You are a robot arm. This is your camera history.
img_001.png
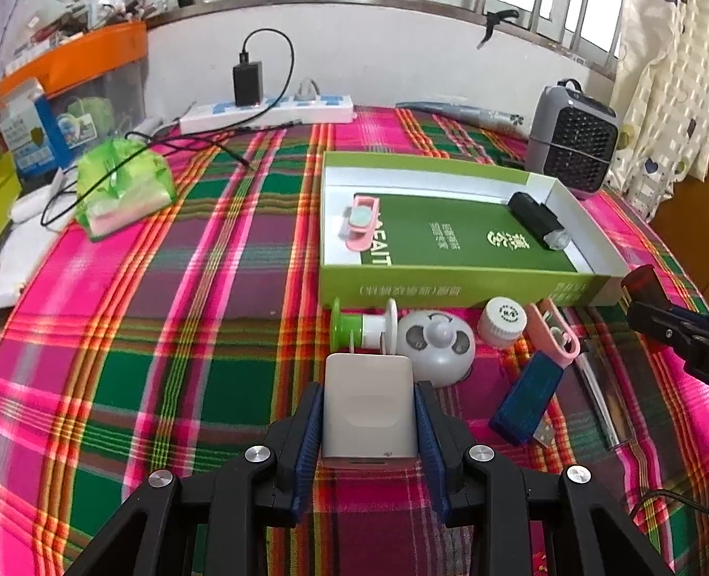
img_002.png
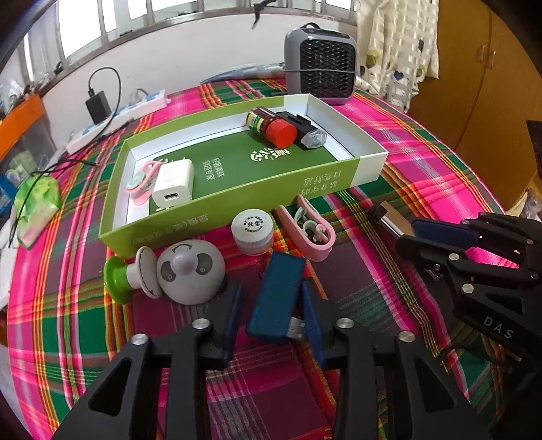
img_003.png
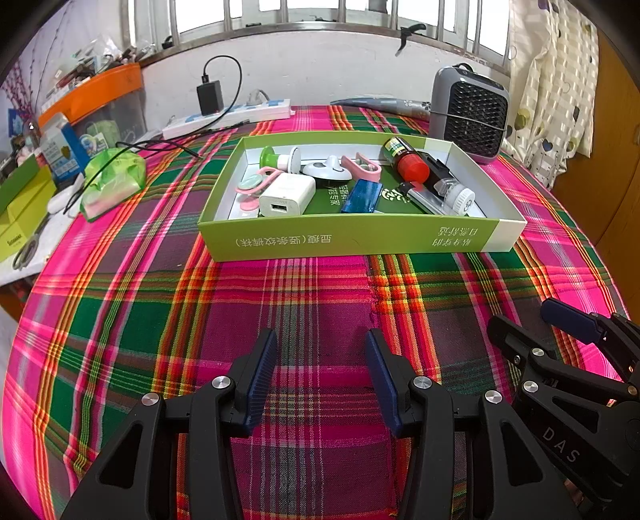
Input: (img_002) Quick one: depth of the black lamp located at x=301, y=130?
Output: About 7.7 inches.
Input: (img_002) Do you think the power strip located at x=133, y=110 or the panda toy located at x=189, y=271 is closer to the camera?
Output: The panda toy sits closer.
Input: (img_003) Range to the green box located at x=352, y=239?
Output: The camera is 5.9 inches from the green box located at x=352, y=239.
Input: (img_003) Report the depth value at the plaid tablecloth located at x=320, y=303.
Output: I'd say 5.5 inches.
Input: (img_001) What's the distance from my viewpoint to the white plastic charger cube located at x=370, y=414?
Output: 4.1 inches from the camera.
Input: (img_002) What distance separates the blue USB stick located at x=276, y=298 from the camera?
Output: The depth is 4.3 inches.
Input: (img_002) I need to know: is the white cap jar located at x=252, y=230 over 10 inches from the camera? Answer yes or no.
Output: no
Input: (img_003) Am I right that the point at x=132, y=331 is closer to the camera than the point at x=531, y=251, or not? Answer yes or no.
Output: yes
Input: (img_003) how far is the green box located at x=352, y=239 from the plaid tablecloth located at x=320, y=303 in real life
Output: Approximately 1.7 inches.
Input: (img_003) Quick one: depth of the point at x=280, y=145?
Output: Approximately 9.2 inches.
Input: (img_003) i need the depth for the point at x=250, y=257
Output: 6.2 inches, roughly.
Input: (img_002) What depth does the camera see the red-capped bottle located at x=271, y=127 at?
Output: Maybe 7.4 inches.
